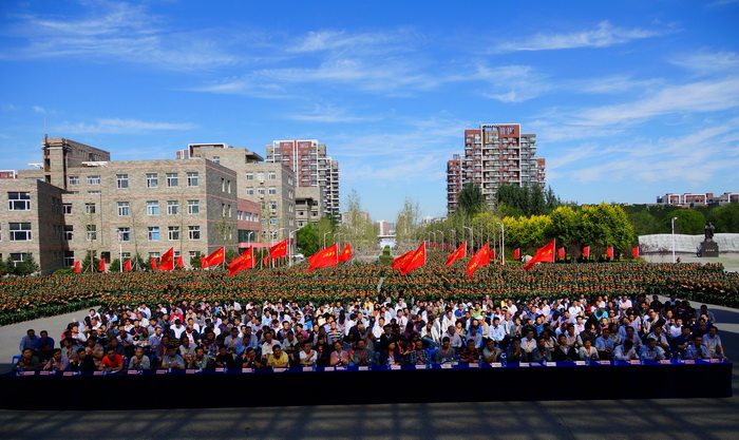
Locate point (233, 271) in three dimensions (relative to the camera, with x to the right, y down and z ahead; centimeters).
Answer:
(-679, 259, 2414)

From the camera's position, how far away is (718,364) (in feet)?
31.5

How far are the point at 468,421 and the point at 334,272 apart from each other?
2309 cm

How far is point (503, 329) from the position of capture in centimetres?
1345

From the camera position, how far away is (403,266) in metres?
23.7

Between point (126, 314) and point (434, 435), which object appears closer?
point (434, 435)

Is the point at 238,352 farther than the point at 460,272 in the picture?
No

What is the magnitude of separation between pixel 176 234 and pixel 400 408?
41488 mm

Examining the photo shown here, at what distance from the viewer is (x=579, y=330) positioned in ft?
42.9

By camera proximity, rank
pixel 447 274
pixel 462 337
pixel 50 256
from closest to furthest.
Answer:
pixel 462 337 → pixel 447 274 → pixel 50 256

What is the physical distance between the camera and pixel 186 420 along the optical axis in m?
9.21

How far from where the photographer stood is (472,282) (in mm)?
25203

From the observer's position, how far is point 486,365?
9.73m

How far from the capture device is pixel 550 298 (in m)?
20.9

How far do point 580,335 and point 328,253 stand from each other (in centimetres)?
1538

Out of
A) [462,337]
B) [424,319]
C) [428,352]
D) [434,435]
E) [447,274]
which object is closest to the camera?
[434,435]

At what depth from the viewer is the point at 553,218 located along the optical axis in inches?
2114

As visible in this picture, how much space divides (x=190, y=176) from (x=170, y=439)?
41.0 meters

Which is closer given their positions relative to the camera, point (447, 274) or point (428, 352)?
point (428, 352)

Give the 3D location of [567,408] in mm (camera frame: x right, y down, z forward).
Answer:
(3834, 3660, 9344)

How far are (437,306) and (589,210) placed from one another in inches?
1462

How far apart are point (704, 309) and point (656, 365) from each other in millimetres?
5930

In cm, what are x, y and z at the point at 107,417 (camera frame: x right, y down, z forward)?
(-509, 383, 937)
